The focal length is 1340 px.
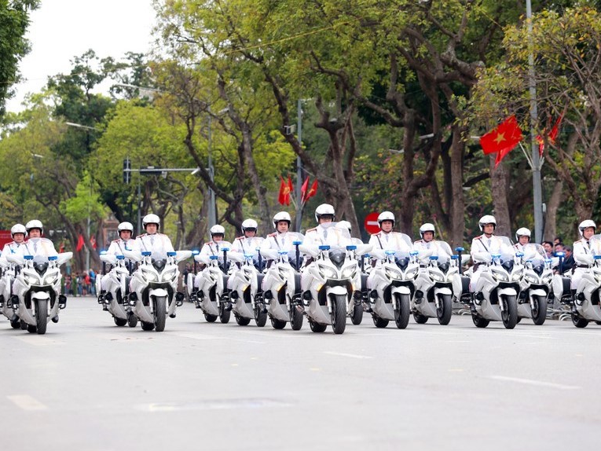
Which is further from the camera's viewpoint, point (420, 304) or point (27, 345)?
point (420, 304)

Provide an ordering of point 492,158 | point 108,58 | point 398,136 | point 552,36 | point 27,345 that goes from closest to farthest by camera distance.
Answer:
point 27,345
point 552,36
point 492,158
point 398,136
point 108,58

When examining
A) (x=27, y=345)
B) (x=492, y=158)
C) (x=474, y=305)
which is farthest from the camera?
(x=492, y=158)

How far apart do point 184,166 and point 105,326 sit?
39657 mm

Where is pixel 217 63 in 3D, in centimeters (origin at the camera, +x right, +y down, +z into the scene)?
(-286, -557, 4600)

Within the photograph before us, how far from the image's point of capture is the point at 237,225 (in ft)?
183

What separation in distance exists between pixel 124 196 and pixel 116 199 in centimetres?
55

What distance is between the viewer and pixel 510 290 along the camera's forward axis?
76.4 feet

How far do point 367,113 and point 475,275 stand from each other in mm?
21453

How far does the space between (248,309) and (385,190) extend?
35875 millimetres

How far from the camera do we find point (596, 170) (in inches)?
1533

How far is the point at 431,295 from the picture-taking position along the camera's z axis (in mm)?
24956

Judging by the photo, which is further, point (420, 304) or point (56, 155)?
point (56, 155)

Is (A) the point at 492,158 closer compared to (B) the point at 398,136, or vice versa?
(A) the point at 492,158

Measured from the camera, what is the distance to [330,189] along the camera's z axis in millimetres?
43907

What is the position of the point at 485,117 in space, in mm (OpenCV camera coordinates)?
(4314, -2514, 31208)

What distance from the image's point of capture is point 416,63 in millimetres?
37723

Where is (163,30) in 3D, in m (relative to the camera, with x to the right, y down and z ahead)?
(-4.96, -7.05, 48.40)

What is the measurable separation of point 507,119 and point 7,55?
483 inches

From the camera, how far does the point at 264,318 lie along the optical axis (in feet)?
81.6

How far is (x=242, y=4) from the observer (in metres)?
43.6

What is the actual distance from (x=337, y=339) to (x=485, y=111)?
521 inches

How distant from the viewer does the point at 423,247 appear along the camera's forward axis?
2582 centimetres
